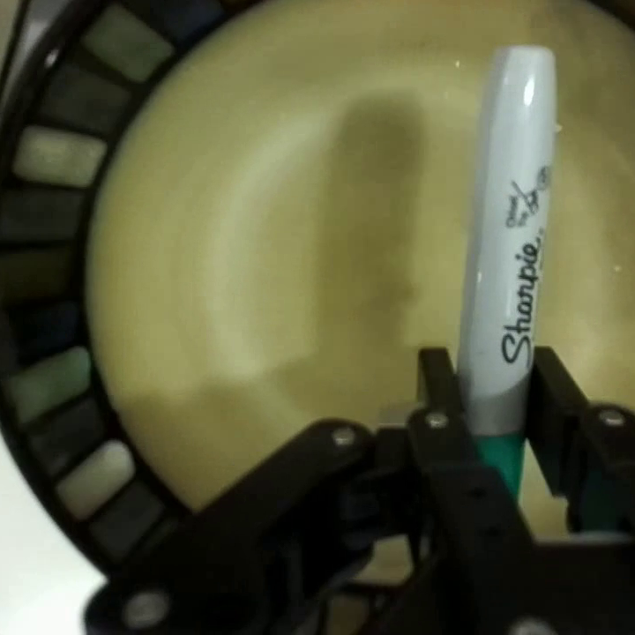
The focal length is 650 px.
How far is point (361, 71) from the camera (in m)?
0.16
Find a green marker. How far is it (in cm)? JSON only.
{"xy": [507, 265], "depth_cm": 14.4}
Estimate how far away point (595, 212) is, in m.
0.18
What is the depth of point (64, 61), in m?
0.12
